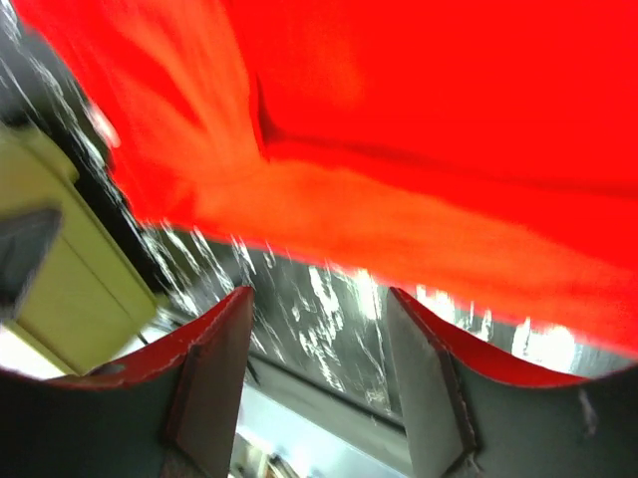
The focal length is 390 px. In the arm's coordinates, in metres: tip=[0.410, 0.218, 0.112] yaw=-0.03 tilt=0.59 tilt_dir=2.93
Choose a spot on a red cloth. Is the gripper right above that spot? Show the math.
Red cloth: at (446, 144)
Where the gripper would land: (423, 170)
Gap right in the picture ≈ 0.009 m
Gap up in the picture ≈ 0.018 m
Picture right, in the arm's axes = (cos(yaw), sin(yaw)) = (cos(-0.03), sin(-0.03)) = (1.000, -0.030)
Picture up, in the arm's axes = (-sin(yaw), cos(yaw)) = (0.030, 1.000)
Move = gap right × picture right + gap up × picture up = 0.009 × (1.000, -0.030) + 0.018 × (0.030, 1.000) = (0.010, 0.018) m
Goal = tip + move = (0.410, 0.218) + (0.010, 0.018) = (0.420, 0.236) m
Distance to move = √(0.010² + 0.018²) = 0.021 m
Lined up (within 0.02 m)? 0.021 ≥ 0.02, so no
